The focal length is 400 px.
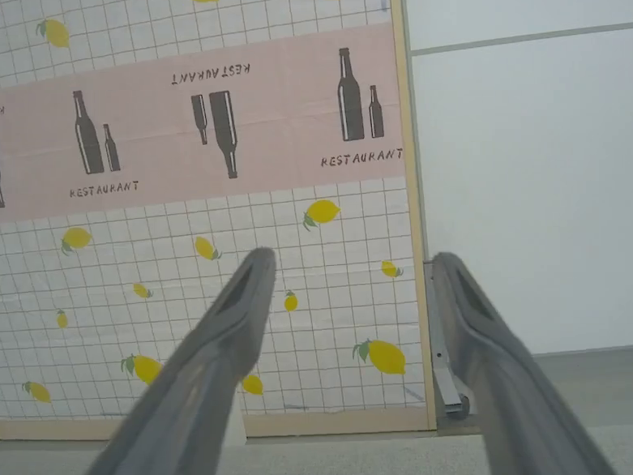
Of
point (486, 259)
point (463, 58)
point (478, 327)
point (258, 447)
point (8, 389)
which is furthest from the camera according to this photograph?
point (8, 389)

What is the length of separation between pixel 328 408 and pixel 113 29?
973 mm

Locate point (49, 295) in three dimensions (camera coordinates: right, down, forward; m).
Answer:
(-0.656, 0.143, 1.022)

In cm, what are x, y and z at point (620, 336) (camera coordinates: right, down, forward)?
(78.7, 25.8, 98.5)

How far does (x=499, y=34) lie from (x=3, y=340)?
146.4cm

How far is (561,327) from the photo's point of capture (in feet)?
3.30

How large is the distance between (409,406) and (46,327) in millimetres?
921

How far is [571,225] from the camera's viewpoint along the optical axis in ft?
3.12

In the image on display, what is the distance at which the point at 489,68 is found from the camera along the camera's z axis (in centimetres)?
91.1

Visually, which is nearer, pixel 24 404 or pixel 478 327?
pixel 478 327

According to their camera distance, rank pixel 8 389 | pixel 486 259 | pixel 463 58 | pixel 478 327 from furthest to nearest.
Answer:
pixel 8 389
pixel 486 259
pixel 463 58
pixel 478 327

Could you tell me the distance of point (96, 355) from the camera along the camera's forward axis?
1.04 m

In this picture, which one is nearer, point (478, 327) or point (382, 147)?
point (478, 327)

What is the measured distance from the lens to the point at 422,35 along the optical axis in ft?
3.04

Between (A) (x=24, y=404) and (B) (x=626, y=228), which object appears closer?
(B) (x=626, y=228)

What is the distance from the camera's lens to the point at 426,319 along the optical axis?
86.6 cm

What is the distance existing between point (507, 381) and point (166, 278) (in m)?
0.97

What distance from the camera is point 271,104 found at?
83.9 cm

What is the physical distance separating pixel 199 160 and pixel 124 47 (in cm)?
28.5

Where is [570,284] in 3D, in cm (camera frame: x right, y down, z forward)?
(64.8, 11.9, 97.9)

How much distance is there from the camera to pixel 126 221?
3.095 feet

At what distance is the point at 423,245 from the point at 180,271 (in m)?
0.56

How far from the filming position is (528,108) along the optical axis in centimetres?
91.3
